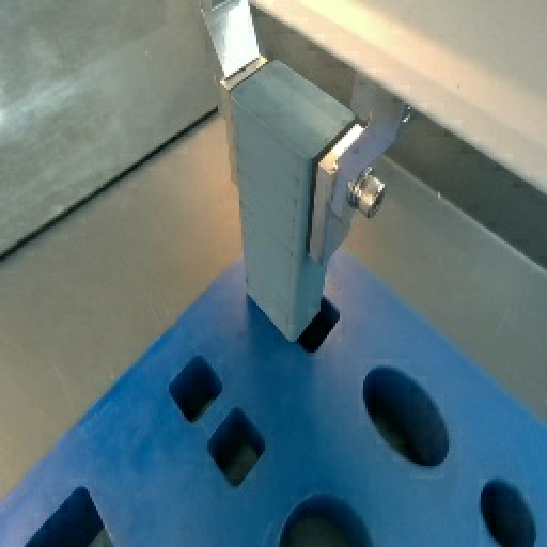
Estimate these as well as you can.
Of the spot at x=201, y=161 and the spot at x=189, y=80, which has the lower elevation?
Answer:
the spot at x=201, y=161
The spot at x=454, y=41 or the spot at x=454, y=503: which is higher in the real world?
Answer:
the spot at x=454, y=41
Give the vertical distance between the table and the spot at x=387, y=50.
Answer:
0.180 metres
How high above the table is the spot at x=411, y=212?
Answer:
0.000 metres
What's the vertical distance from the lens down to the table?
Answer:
0.218 metres
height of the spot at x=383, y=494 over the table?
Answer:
0.049 metres
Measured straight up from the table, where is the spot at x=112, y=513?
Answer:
0.049 metres
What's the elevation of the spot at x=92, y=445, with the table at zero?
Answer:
0.049 metres
